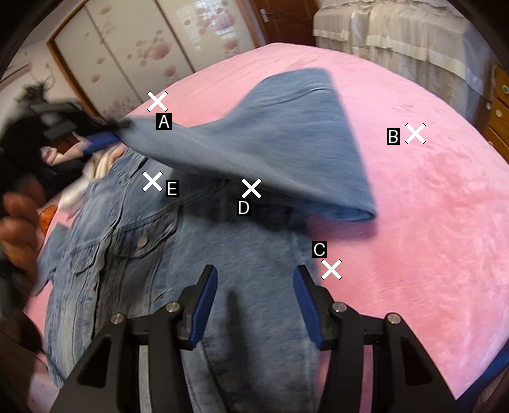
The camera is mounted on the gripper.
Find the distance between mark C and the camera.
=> Its depth is about 13.3 cm.
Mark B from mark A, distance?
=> Close to 115.0 cm.
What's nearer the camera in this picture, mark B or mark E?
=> I'd say mark B.
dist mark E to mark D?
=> It comes to 18.5 cm.
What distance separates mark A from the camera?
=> Maybe 85.1 cm.
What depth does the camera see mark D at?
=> It's 18.7 cm away.
